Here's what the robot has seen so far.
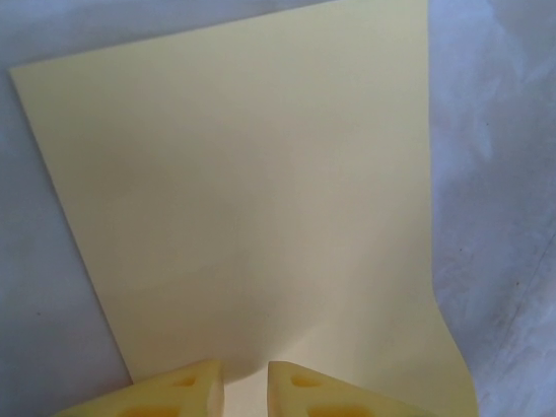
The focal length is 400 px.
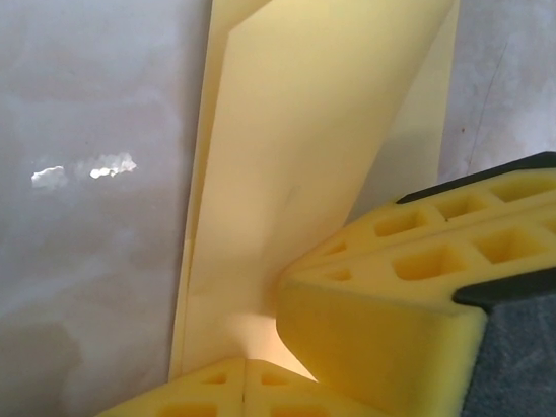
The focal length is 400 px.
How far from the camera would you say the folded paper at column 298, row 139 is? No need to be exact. 0.09 m
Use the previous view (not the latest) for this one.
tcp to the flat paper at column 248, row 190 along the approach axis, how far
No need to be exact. 0.01 m
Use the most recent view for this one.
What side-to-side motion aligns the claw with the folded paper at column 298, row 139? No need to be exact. 0.01 m to the right
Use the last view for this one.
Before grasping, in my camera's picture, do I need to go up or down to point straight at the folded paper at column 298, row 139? up
